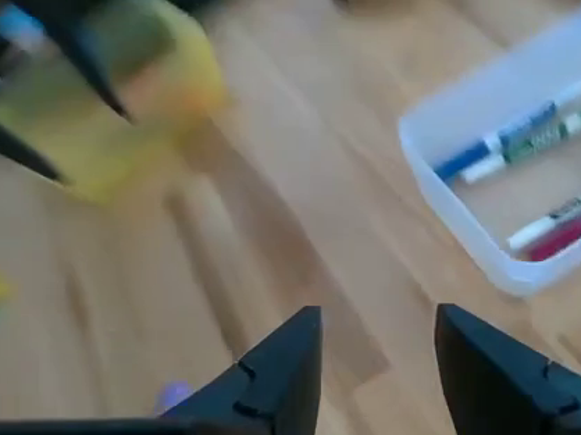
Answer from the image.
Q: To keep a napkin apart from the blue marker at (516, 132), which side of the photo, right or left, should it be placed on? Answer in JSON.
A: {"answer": "left"}
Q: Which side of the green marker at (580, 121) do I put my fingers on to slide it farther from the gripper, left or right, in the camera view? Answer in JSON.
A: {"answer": "left"}
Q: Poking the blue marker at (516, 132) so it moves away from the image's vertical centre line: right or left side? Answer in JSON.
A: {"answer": "left"}
